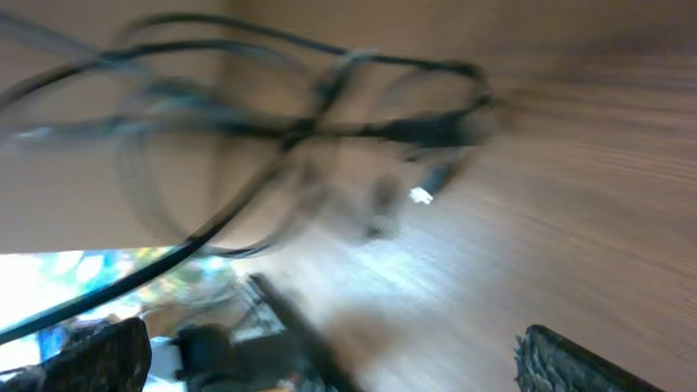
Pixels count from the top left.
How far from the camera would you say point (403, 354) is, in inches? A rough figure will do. Depth: 15 inches.
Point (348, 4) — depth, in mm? Looks like 448 millimeters.
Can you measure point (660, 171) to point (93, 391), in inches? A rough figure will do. ~10 inches
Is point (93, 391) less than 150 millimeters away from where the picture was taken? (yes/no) Yes
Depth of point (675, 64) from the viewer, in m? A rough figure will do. 0.20 meters from the camera.
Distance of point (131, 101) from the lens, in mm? Depth: 819 millimeters.
